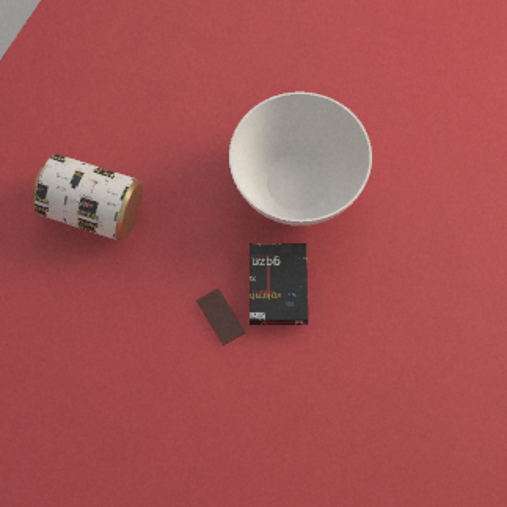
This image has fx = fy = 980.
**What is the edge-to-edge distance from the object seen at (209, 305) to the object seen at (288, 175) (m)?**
0.099 m

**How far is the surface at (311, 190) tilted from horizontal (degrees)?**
0°

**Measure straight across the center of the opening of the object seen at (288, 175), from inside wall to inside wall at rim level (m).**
0.155 m

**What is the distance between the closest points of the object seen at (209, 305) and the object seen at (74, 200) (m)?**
0.110 m

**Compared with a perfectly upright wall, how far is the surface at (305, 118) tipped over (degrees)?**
29°

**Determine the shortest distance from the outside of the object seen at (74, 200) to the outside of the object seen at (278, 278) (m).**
0.139 m

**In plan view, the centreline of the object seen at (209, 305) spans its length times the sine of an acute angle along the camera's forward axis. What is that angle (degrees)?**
59°

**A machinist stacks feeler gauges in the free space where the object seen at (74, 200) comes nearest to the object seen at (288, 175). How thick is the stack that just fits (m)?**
0.106 m

